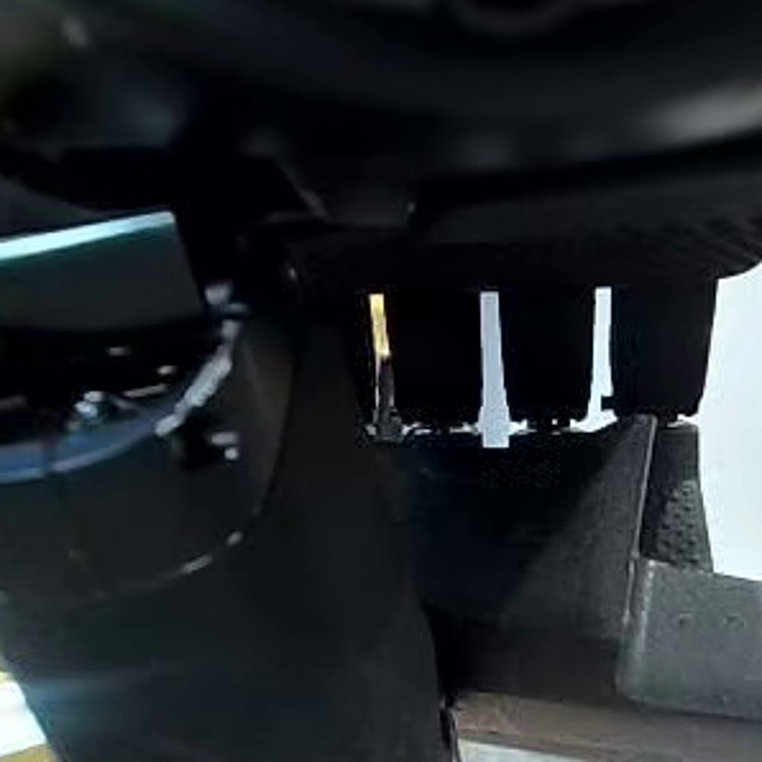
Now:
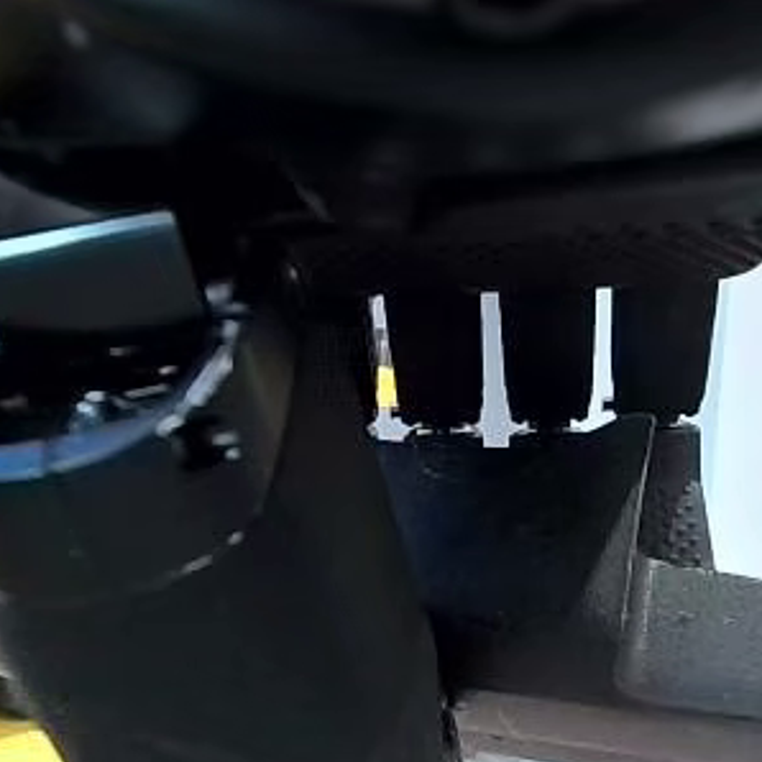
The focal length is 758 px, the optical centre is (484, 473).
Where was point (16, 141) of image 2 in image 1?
on the gripper
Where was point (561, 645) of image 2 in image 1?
on the gripper
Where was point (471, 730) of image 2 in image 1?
on the gripper
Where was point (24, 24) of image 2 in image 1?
on the gripper
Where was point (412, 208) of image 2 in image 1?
on the gripper
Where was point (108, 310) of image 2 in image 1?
on the gripper
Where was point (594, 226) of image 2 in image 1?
on the gripper
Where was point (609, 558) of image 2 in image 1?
on the gripper
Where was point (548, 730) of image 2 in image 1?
on the gripper
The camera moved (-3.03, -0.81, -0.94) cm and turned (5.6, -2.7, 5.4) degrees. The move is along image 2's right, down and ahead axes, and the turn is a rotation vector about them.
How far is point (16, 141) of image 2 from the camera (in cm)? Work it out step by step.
Match in image 1: it moves with the camera, so can't triangulate
Estimated depth ≈ 5.5 cm
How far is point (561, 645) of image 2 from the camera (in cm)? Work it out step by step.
Match in image 1: it moves with the camera, so can't triangulate
Estimated depth ≈ 8.4 cm
